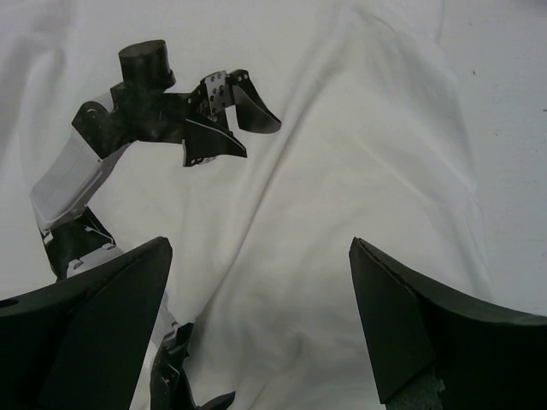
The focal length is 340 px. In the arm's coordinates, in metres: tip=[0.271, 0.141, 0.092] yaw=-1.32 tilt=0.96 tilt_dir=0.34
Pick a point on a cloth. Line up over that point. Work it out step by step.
Cloth: at (367, 160)
Where the gripper would land: (279, 242)
Offset right in the picture ~ 0.059 m
Offset up in the picture ~ 0.055 m
Picture right, in the arm's axes = (cos(yaw), sin(yaw)) = (cos(-1.32), sin(-1.32)) = (0.248, -0.969)
Picture up, in the arm's axes = (-sin(yaw), cos(yaw)) = (0.969, 0.248)
Move = offset right * picture right + offset up * picture up = 0.059 * (0.248, -0.969) + 0.055 * (0.969, 0.248) = (0.068, -0.044) m
New position = tip + move = (0.271, 0.141) + (0.068, -0.044) = (0.339, 0.097) m
Distance to move = sqrt(0.068**2 + (-0.044)**2) = 0.081 m
Lined up before the move (within 0.02 m)? 0.081 >= 0.02, so no
